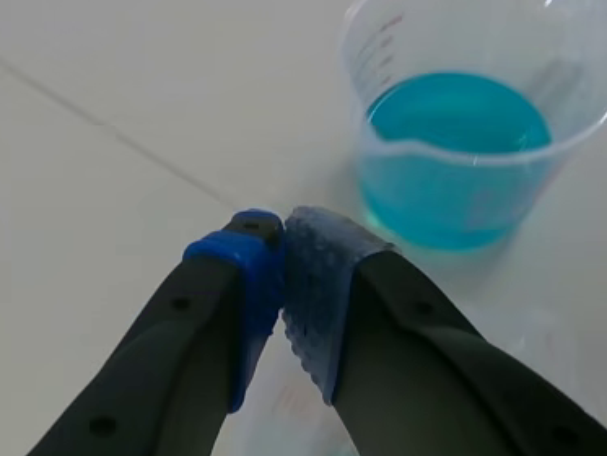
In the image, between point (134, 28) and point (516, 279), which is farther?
point (134, 28)

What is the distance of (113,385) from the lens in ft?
0.243

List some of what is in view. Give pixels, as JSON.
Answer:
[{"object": "blue beaker", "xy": [477, 119]}]

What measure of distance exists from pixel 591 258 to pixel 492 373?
23.3 cm

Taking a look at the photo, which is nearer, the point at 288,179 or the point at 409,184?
the point at 409,184

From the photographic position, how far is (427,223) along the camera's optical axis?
0.902ft

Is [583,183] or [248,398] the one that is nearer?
[248,398]

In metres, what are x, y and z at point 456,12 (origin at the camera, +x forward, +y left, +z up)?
(0.271, -0.062, 0.089)

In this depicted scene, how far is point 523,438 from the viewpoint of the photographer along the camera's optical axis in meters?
0.070

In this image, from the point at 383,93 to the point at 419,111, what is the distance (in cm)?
1.8

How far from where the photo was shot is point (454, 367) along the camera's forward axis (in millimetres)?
81

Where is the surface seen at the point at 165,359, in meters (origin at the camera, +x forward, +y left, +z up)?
(0.080, 0.018, -0.017)

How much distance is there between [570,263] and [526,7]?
0.109m

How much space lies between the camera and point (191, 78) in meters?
0.352

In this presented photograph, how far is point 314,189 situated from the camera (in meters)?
0.316

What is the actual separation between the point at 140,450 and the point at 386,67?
0.800ft

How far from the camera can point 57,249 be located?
31.3cm

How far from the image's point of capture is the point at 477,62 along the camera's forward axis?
287 mm
